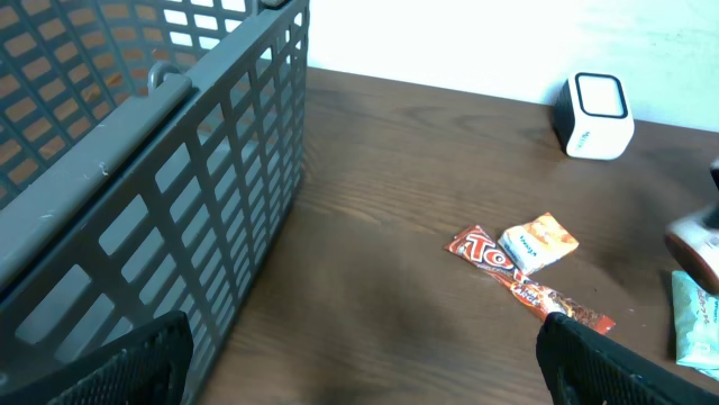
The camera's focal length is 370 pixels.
Tell me which way, left or right, the TCP should go for the green packet.
right
How far forward until the jaws are level with the green packet, in metres? Roughly is fine. Digits only.
0.22
